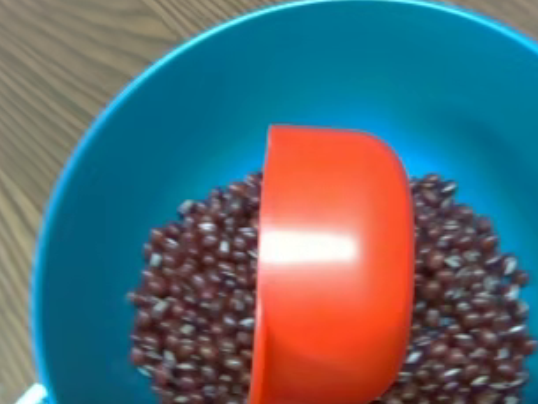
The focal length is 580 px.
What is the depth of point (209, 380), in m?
0.19
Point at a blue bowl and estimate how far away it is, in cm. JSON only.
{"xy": [390, 66], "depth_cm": 19.0}
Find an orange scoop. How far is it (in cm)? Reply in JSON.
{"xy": [336, 200], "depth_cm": 10.4}
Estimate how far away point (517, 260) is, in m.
0.19
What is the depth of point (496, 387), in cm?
17.7
